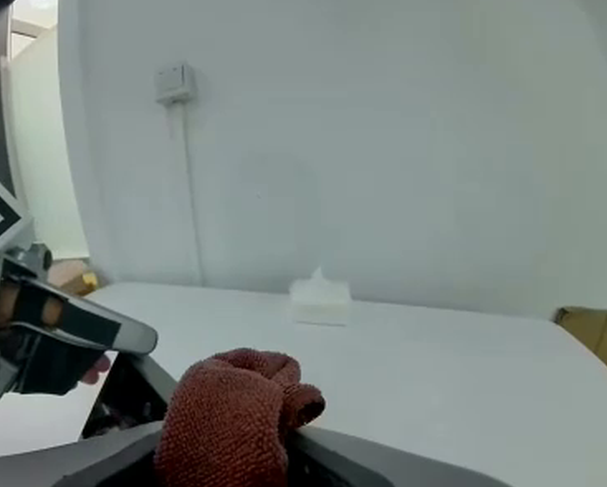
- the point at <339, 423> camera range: 23.1 cm.
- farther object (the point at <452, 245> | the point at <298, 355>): The point at <452, 245>.
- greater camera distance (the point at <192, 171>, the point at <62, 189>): The point at <62, 189>.
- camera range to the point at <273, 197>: 58.6 cm.
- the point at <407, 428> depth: 22.6 cm.
